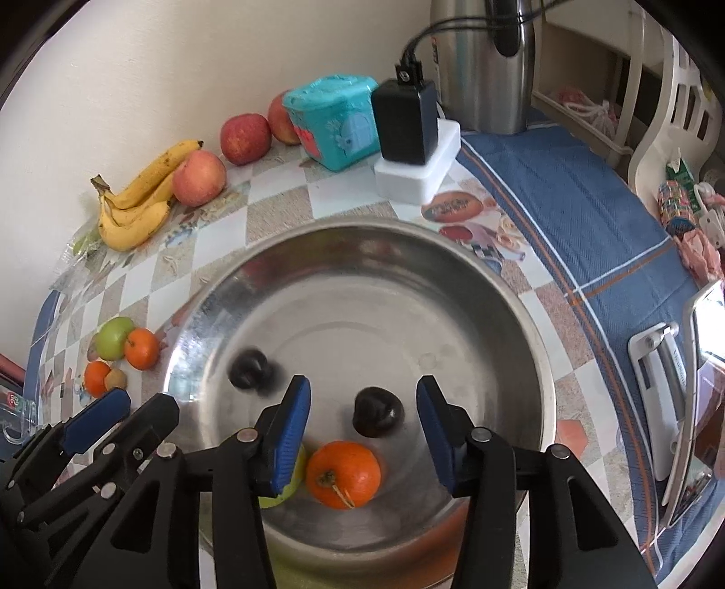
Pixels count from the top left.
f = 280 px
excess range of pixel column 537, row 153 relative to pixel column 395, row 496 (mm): 101
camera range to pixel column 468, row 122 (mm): 259
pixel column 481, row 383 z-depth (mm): 142
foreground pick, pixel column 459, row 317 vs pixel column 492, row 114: pixel column 459, row 317
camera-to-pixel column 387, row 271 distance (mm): 181
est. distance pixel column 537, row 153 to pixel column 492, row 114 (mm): 70
